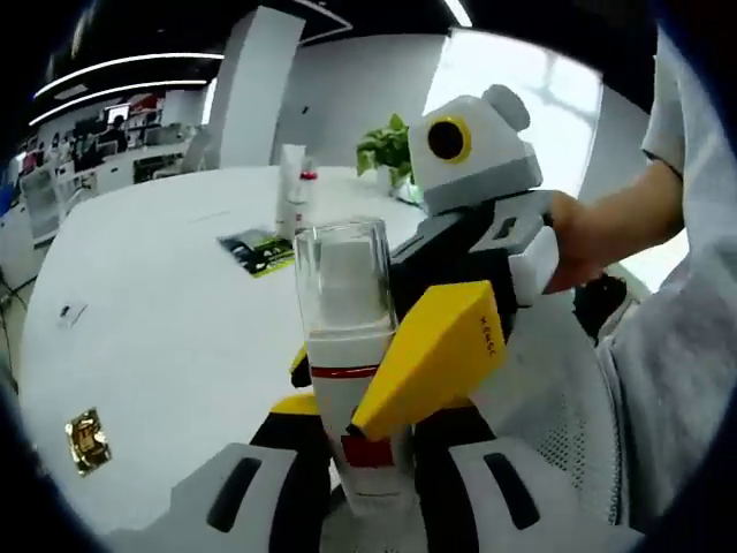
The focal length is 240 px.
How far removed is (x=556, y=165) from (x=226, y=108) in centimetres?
339.8

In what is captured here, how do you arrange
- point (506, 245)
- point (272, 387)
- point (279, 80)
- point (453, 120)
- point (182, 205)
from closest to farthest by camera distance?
point (506, 245), point (453, 120), point (272, 387), point (182, 205), point (279, 80)

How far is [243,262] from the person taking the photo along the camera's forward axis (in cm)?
36.0

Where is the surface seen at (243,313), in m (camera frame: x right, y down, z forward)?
(-0.162, 0.047, 0.273)

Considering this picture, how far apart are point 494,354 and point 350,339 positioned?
41 mm

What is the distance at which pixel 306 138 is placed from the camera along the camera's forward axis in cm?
291.7

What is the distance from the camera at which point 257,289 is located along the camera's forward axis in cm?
31.9

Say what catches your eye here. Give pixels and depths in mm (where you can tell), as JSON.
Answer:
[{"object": "white pump bottle", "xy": [346, 346], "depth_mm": 65}, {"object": "dark green packet", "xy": [259, 248], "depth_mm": 402}, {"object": "small bottle", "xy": [294, 190], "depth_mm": 417}, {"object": "gold square packet", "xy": [88, 440]}, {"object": "potted plant", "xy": [386, 148], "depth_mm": 995}, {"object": "white round table", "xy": [161, 334]}]

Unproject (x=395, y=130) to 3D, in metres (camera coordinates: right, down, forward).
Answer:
(0.109, -0.701, 1.023)

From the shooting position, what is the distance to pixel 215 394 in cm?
17.6

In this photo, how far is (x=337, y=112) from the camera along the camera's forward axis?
2563 mm

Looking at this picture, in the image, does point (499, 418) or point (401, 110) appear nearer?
point (499, 418)

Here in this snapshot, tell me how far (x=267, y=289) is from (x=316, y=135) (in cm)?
321.2

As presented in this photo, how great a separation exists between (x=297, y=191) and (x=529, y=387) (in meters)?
0.507

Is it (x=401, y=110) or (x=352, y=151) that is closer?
(x=401, y=110)

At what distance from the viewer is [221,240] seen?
398 millimetres

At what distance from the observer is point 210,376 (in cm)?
18.9

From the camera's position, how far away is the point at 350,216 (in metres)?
0.683
